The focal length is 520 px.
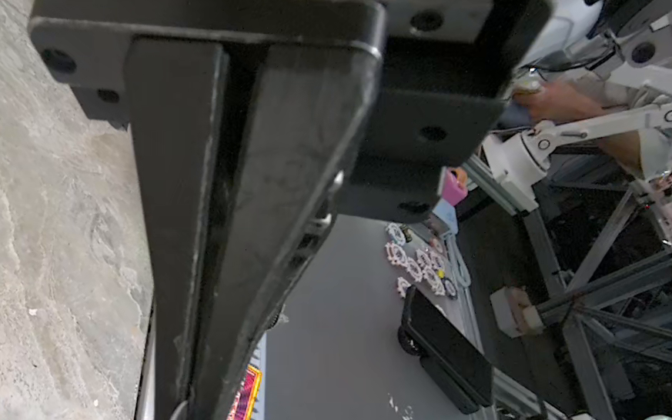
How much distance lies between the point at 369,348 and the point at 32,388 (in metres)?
0.441

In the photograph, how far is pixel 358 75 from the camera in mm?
102

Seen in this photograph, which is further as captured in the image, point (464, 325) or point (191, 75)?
point (464, 325)

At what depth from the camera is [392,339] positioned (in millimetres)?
729

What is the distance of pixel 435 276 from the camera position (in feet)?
3.067

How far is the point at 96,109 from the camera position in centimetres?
14.1

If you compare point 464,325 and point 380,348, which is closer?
point 380,348

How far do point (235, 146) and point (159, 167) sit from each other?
0.019 meters

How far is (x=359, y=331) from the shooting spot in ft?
2.223

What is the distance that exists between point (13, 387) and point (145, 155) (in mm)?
300

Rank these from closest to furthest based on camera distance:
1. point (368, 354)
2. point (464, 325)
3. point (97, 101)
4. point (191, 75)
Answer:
point (191, 75) → point (97, 101) → point (368, 354) → point (464, 325)

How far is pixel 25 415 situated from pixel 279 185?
31.2 centimetres

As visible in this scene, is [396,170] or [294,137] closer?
[294,137]

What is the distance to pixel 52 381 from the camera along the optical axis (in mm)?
329

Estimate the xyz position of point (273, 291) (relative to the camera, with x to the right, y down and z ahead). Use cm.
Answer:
(-1.2, 1.5, 10.3)

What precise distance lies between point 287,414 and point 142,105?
0.452 meters

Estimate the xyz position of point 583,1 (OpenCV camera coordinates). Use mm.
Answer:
(135, -109, 404)

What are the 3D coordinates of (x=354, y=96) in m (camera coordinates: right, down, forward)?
(0.002, -0.018, 0.102)

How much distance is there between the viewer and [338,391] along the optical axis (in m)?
0.581

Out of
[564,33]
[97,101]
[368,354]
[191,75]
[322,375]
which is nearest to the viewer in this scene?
[191,75]

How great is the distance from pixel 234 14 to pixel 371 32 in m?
0.025

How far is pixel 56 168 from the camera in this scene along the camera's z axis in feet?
1.446

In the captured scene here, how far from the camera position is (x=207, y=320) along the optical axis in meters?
0.100
